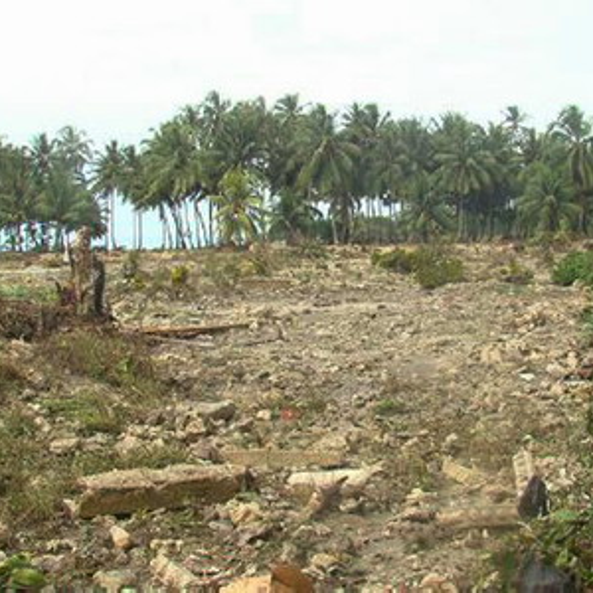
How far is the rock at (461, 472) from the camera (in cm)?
542.6
